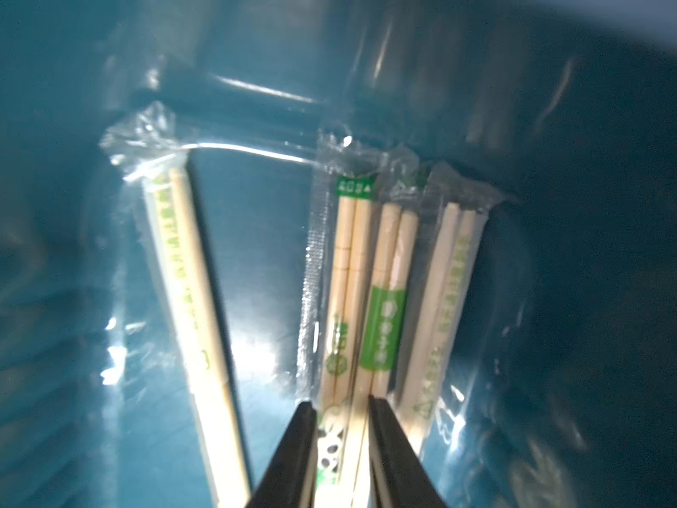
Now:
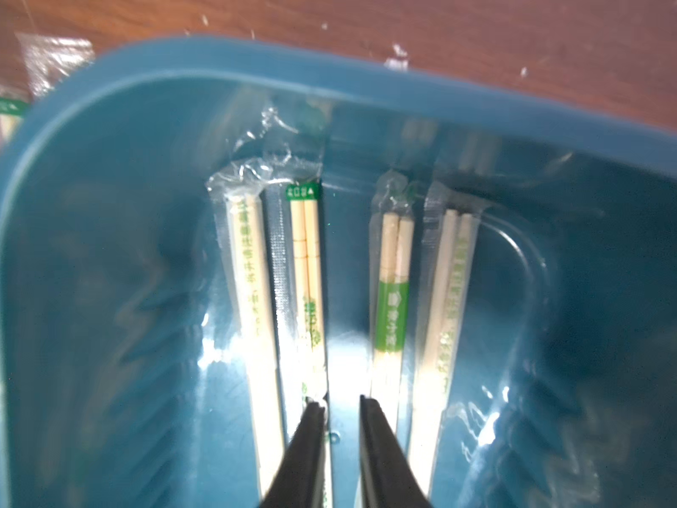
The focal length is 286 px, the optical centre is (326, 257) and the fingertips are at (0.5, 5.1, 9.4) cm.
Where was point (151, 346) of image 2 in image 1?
[29, 356]
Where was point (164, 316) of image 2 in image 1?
[48, 318]
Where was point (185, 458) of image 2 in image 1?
[98, 491]
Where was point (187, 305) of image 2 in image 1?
[81, 305]
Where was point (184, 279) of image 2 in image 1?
[74, 270]
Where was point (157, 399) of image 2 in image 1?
[44, 425]
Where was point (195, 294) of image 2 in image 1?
[92, 289]
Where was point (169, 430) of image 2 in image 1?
[69, 462]
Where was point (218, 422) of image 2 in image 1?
[140, 446]
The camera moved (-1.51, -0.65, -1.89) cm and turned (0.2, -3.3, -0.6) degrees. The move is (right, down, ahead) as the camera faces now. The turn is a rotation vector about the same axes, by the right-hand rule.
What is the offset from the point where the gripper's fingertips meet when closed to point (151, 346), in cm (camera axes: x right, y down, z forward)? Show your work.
In image 1: (29, 356)
Lens distortion: small
Corrected for the turn = (29, 356) rotated by (-0.2, 3.3, 0.6) degrees = (60, 349)
Disparity in x = 60 - 151 = -91 px
Pixels from centre = 60 - 326 = -266 px
Depth = (focal length × move right - pixels from centre × move ahead) / disparity = (286 × (-1.51) - (-266) × (-1.89)) / (-91) = (-431.86 - 502.74) / (-91) = -934.6 / (-91) = 10.3 cm
Right of the camera ≈ -6.4 cm
Down from the camera ≈ 3.0 cm
Offset = (right, down, depth) - fingertips = (-6.4, 3.0, 10.3) - (0.5, 5.1, 9.4) = (-6.9, -2.1, 0.9) cm
If I closed now, would that point be between the fingertips? no
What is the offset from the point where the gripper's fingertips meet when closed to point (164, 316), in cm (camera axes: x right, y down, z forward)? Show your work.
In image 1: (48, 318)
Lens distortion: small
Corrected for the turn = (48, 318) rotated by (-0.2, 3.3, 0.6) degrees = (78, 313)
Disparity in x = 78 - 164 = -86 px
Pixels from centre = 78 - 326 = -248 px
Depth = (focal length × move right - pixels from centre × move ahead) / disparity = (286 × (-1.51) - (-248) × (-1.89)) / (-86) = (-431.86 - 468.72) / (-86) = -900.58 / (-86) = 10.5 cm
Right of the camera ≈ -6.0 cm
Down from the camera ≈ 2.0 cm
Offset = (right, down, depth) - fingertips = (-6.0, 2.0, 10.5) - (0.5, 5.1, 9.4) = (-6.5, -3.1, 1.1) cm
If I closed now, would that point be between the fingertips? no
